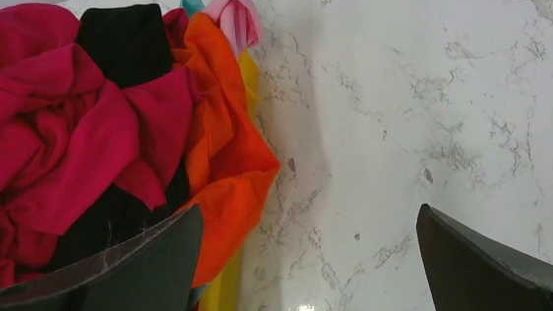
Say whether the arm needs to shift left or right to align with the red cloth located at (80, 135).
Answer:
left
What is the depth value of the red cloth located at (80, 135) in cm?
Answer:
24.7
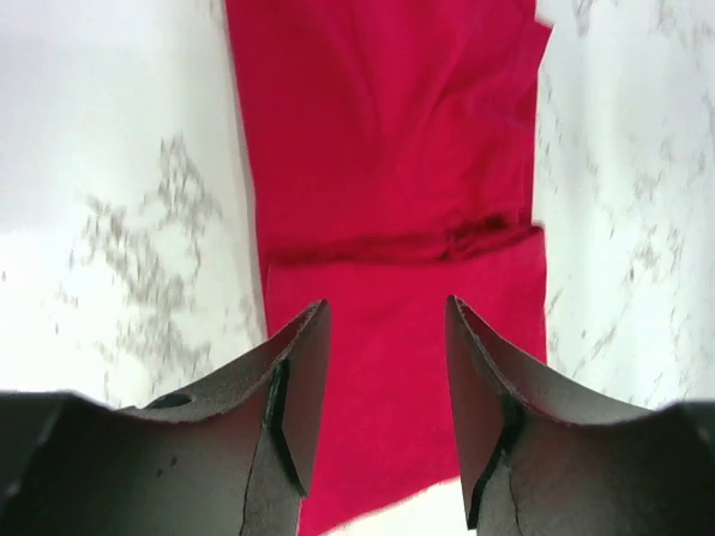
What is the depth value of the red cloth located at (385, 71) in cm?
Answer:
26.8
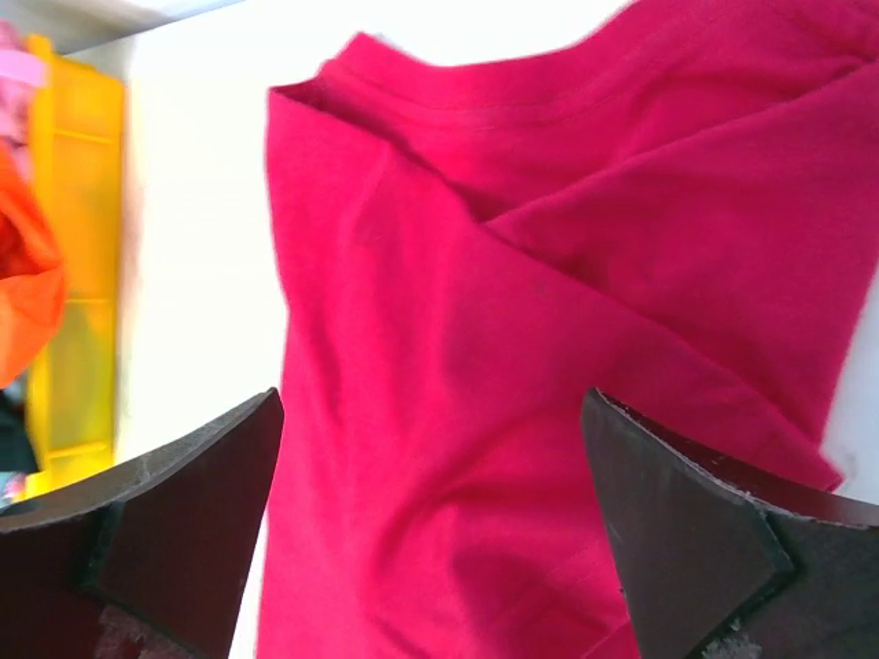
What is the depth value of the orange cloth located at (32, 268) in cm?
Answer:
35.5
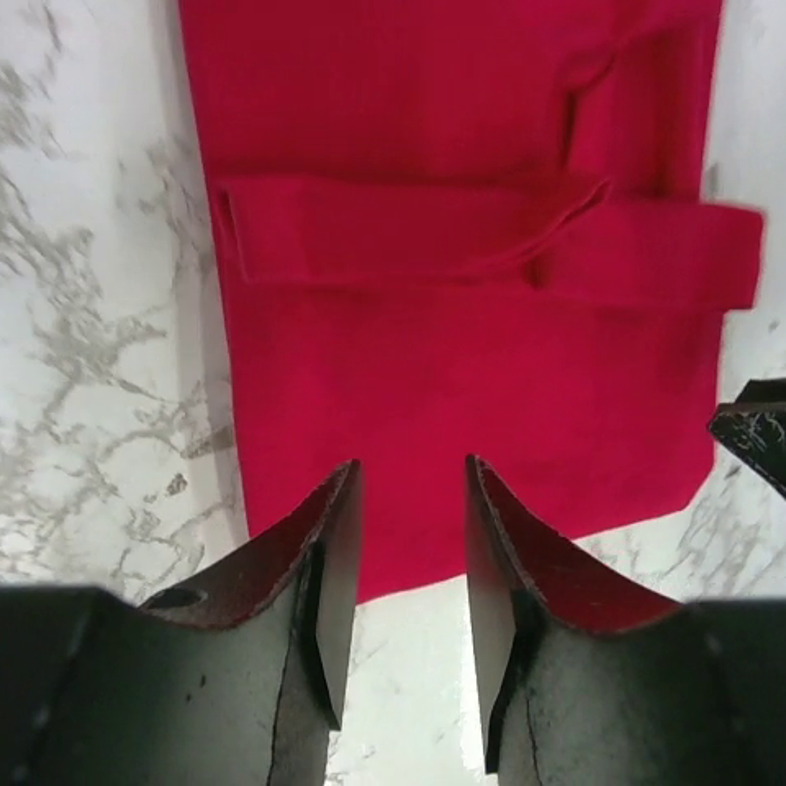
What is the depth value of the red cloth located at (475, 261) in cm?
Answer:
20.4
